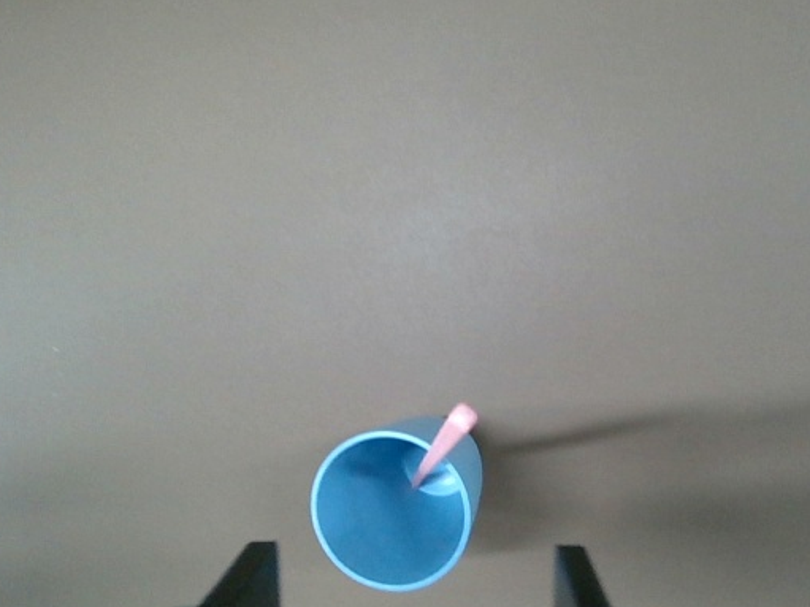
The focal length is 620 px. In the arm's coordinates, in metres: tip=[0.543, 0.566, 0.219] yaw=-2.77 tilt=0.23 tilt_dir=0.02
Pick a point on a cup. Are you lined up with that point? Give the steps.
Cup: at (392, 512)
Going straight down, the gripper lands at: (518, 429)
Error right in the picture ≈ -0.071 m
Error up in the picture ≈ -0.044 m
Picture right, in the arm's axes = (cos(yaw), sin(yaw)) = (cos(-2.77), sin(-2.77)) = (-0.932, -0.363)
Picture up, in the arm's axes = (-sin(yaw), cos(yaw)) = (0.363, -0.932)
Move = error right × picture right + error up × picture up = -0.071 × (-0.932, -0.363) + (-0.044) × (0.363, -0.932) = (0.050, 0.067) m
Target = tip + move = (0.543, 0.566) + (0.050, 0.067) = (0.593, 0.633) m
Distance to move = √(0.050² + 0.067²) = 0.084 m
Lined up (within 0.02 m)? 0.084 ≥ 0.02, so no
